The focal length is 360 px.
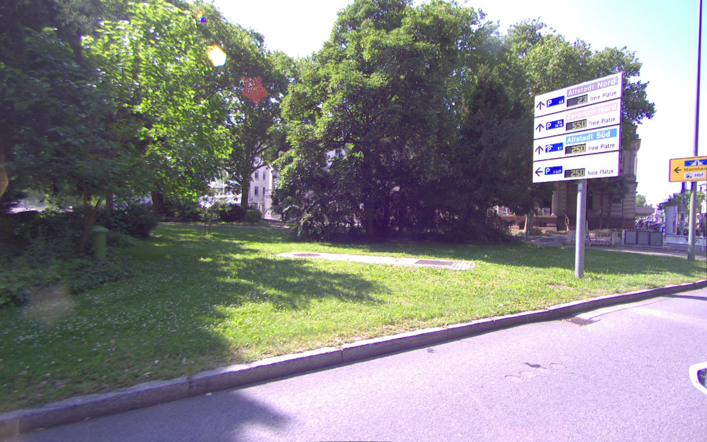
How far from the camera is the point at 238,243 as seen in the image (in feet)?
45.7

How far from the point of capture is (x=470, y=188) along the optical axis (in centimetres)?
1744

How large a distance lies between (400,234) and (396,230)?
0.74m

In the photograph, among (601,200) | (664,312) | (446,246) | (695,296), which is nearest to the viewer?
(664,312)

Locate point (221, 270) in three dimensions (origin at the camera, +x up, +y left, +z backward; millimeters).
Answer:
(-931, 2787, -7518)

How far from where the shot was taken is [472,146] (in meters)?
17.9

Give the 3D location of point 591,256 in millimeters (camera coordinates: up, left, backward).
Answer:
(-1196, -8986, -13834)

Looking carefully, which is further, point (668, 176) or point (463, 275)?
point (668, 176)

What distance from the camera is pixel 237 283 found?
6.35 m

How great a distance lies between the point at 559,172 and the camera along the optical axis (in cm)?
969

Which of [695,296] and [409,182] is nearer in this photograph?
[695,296]

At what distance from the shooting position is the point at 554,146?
9.82 metres

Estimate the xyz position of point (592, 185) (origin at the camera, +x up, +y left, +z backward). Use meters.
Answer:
(4.25, -26.96, -41.42)

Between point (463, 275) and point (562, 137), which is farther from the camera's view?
point (562, 137)

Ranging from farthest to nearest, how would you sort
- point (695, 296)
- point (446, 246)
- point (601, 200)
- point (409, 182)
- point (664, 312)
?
point (601, 200)
point (409, 182)
point (446, 246)
point (695, 296)
point (664, 312)

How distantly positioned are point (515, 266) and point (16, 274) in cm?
1069

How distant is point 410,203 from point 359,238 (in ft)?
14.3

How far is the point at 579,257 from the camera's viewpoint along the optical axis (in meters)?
13.0

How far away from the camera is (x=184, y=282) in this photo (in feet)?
21.1

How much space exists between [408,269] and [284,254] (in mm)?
4077

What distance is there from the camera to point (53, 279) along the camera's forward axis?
5.45 meters

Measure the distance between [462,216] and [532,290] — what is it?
13.5 m

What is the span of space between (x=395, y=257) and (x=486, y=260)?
2747 mm
